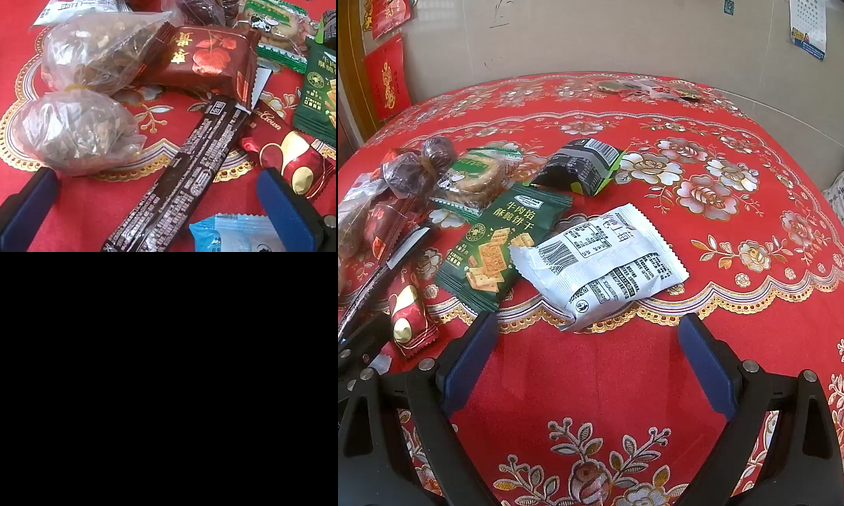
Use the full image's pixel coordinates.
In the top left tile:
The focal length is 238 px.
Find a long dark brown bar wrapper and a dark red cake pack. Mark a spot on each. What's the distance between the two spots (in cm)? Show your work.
Long dark brown bar wrapper: pixel (179, 183), depth ~ 10.0 cm
Dark red cake pack: pixel (207, 63), depth ~ 11.8 cm
Gap in the image plane ~ 5.8 cm
Depth gap = 11.8 - 10.0 = 1.8 cm
Straight-line distance = sqrt(gap in the image plane**2 + depth gap**2) = sqrt(5.8**2 + 1.8**2) = 6.1 cm
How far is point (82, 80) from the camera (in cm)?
11.4
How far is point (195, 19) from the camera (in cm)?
15.1
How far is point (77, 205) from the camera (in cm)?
10.4
